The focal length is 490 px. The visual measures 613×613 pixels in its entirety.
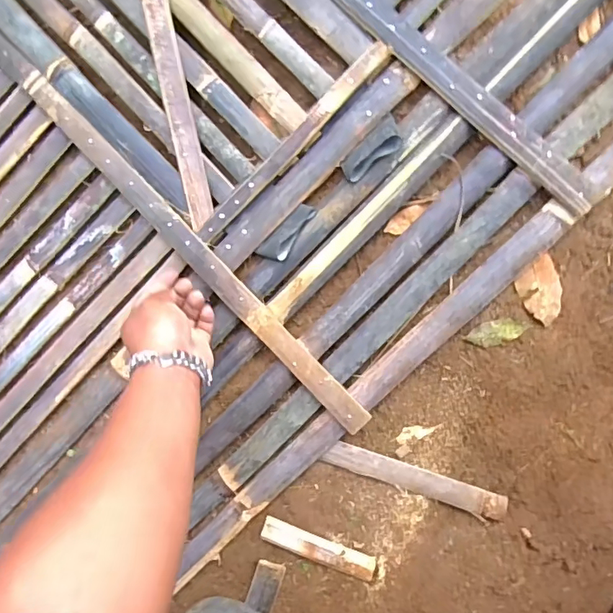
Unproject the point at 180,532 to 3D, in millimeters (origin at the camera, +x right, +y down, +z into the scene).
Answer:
(-86, 154, 336)

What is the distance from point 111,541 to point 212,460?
26.9 centimetres

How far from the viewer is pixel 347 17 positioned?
0.542m

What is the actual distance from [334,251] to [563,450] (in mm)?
326

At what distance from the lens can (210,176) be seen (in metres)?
0.572

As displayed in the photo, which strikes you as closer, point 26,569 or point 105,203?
point 26,569

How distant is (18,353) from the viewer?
61.0cm

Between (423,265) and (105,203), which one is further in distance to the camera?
(105,203)

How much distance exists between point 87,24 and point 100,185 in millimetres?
189

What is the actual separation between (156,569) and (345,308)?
0.321m

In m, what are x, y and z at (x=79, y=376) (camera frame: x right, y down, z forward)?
(-0.276, 0.086, 0.599)

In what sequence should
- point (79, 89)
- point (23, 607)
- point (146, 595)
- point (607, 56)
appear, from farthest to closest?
point (79, 89) → point (607, 56) → point (146, 595) → point (23, 607)

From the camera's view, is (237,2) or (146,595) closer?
(146,595)

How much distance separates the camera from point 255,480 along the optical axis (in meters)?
0.563

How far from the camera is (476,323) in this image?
542 mm

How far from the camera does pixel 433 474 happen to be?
1.782ft

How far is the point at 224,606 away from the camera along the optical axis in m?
0.549

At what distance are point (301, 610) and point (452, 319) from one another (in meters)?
0.375

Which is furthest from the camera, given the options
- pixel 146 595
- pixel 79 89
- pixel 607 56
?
pixel 79 89

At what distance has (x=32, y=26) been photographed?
58.8 cm

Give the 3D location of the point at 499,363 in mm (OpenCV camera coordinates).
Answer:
(211, 63, 540)

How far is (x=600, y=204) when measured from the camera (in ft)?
1.708
